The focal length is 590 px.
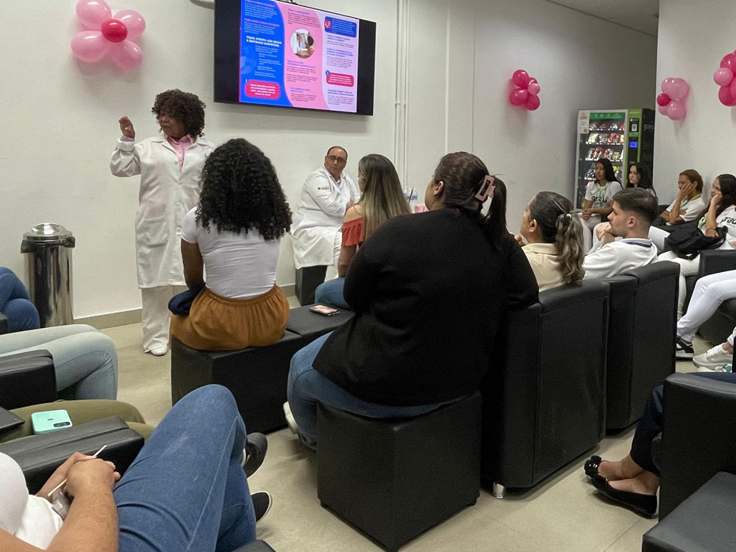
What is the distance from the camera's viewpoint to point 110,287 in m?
4.47

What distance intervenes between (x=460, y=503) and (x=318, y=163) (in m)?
3.63

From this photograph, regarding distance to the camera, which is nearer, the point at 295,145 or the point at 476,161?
the point at 476,161

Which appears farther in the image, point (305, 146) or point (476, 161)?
point (305, 146)

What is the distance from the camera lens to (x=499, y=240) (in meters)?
1.89

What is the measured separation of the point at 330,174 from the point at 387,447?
10.8 feet

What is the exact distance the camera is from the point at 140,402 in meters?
3.23

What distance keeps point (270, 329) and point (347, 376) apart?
78 centimetres

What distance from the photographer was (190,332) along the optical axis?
2.58m

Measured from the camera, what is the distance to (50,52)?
397 centimetres

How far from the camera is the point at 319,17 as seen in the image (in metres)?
4.81

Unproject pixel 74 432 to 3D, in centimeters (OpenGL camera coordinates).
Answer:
(-64, -34, -155)

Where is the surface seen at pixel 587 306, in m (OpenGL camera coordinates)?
(0.83, -0.11, -2.11)

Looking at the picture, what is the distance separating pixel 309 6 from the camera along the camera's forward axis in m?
4.81

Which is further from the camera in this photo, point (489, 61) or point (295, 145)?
point (489, 61)

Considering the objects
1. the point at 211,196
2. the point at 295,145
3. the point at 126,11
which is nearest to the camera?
the point at 211,196

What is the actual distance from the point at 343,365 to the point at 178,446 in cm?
68

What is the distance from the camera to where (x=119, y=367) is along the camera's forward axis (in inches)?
149

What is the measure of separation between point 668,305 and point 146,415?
247 cm

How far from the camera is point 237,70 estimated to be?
4503 mm

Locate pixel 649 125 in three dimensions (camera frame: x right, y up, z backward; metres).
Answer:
(3.40, 1.80, -6.43)

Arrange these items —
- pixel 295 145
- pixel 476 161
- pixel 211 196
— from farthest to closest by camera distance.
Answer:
pixel 295 145 > pixel 211 196 > pixel 476 161

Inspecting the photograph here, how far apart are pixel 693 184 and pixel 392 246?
14.1 ft
